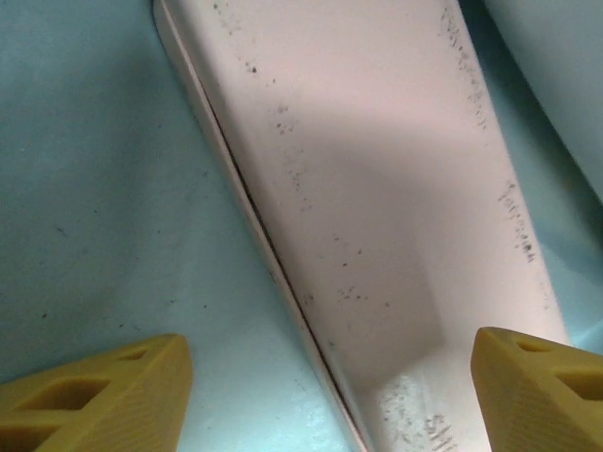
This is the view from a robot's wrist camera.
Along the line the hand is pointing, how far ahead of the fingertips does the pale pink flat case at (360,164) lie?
1.3 cm
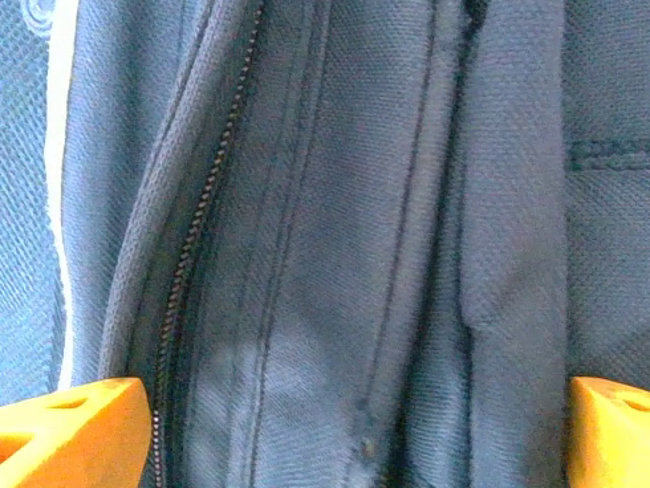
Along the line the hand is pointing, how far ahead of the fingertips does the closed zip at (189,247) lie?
1.5 cm
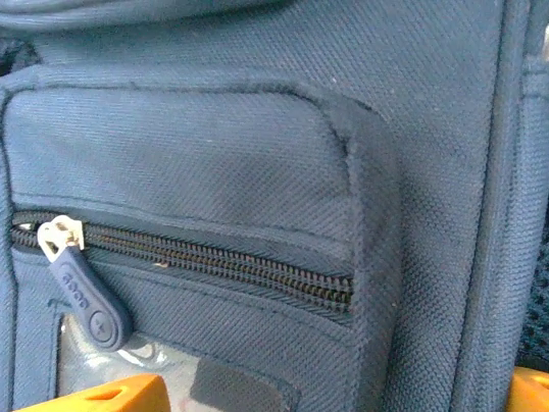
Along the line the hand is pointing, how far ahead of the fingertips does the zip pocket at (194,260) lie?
1.8 cm
